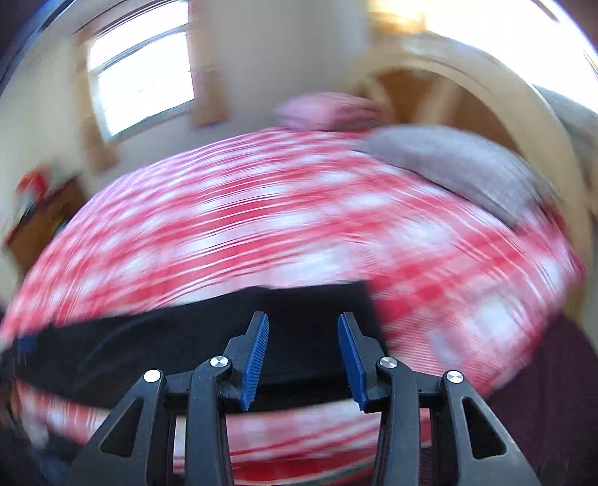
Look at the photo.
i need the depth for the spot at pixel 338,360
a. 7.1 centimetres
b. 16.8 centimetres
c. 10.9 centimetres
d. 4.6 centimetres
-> b.
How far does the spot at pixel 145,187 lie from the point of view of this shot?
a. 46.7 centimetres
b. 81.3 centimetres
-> b.
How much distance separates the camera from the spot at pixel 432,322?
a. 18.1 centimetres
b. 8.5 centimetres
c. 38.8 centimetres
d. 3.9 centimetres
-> a.
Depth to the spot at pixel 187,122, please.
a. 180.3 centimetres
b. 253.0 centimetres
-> a.
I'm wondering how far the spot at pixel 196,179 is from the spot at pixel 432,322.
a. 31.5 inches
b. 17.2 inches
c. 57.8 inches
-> a.
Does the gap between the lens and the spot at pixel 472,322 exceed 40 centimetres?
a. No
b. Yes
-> a.
